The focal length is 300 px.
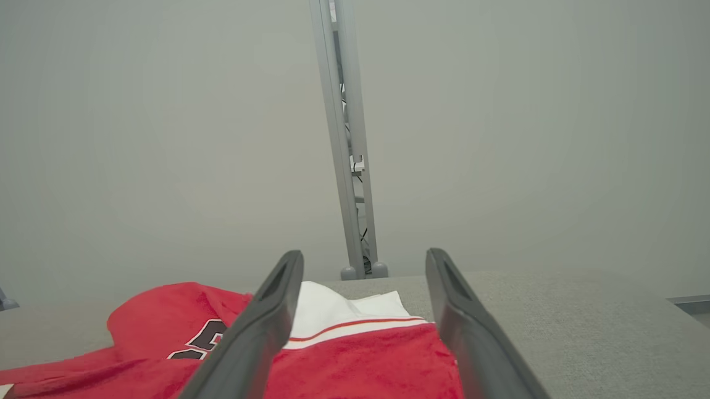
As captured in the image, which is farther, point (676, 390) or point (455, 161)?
point (455, 161)

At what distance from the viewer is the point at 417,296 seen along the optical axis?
37.1cm

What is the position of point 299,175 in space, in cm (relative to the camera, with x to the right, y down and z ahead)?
(-11.8, -5.0, 65.2)

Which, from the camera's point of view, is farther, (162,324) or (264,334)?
(162,324)

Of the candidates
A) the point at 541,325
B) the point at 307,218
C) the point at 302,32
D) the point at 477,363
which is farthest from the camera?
the point at 307,218

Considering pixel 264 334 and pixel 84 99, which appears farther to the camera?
pixel 84 99

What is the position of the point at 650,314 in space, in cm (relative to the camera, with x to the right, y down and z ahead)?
(30.3, 11.8, 29.5)

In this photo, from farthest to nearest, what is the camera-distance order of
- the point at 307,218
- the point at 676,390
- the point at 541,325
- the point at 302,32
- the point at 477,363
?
1. the point at 307,218
2. the point at 302,32
3. the point at 541,325
4. the point at 676,390
5. the point at 477,363

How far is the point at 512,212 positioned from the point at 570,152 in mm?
163

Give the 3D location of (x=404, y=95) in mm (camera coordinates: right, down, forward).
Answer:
(96, -202, 598)

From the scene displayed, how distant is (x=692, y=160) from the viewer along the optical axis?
1.919ft

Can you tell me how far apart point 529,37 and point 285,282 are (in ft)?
2.144

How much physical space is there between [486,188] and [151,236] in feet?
2.479

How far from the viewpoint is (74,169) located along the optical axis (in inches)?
25.90

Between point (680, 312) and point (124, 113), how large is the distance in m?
0.922

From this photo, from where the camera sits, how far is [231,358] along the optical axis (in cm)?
6.3

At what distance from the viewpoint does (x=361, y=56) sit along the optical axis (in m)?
0.583

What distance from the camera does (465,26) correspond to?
55.2 centimetres

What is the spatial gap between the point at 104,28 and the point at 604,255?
1.138 meters

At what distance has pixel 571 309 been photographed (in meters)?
0.315

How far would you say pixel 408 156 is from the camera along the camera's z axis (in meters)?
0.635

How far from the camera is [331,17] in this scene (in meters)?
0.571

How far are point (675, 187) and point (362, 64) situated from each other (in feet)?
2.284
